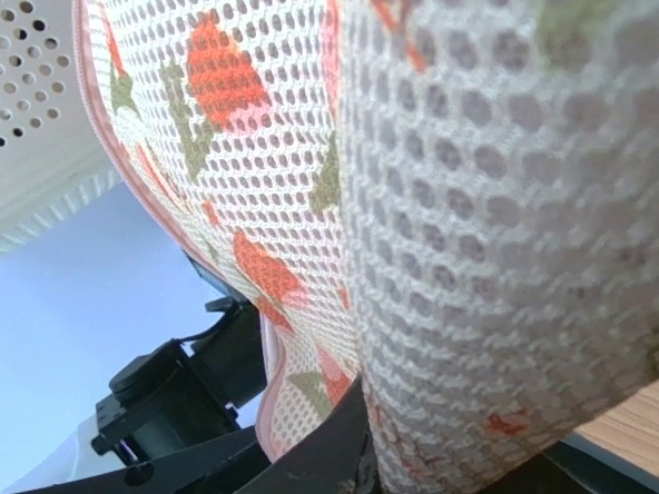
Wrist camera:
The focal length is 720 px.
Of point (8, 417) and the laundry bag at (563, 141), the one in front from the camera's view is the laundry bag at (563, 141).
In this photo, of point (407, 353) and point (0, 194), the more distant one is point (0, 194).
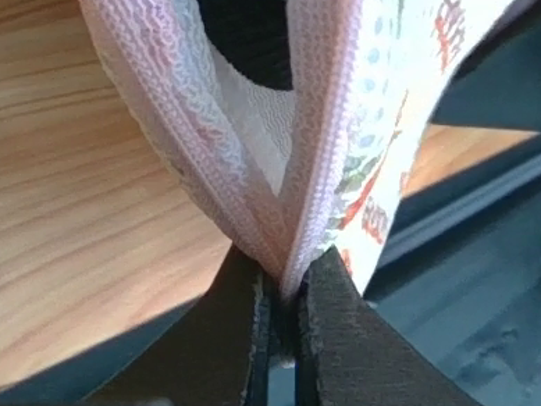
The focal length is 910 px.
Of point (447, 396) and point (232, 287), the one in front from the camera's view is point (447, 396).
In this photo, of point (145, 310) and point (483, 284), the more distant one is point (483, 284).
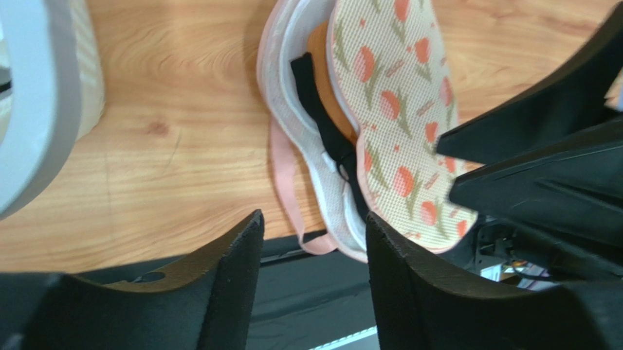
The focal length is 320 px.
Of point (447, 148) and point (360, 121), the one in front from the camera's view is point (447, 148).
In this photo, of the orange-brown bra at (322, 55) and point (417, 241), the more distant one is point (417, 241).
